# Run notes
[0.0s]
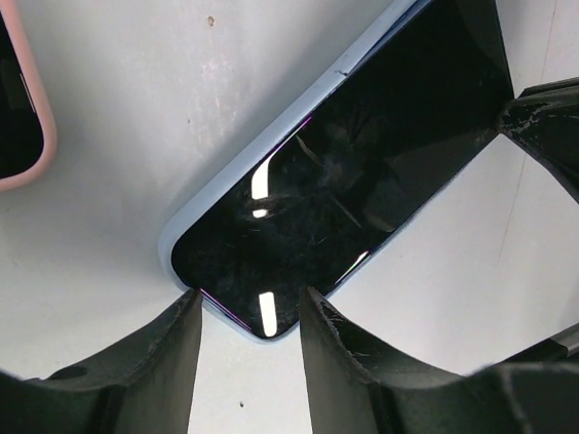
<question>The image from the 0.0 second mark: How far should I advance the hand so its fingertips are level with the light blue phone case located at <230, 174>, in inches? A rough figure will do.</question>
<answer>1 in</answer>
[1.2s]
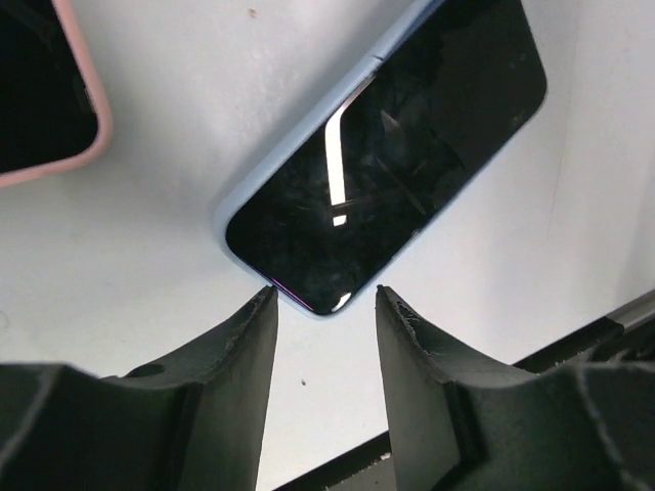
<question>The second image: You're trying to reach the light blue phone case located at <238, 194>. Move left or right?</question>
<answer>left</answer>
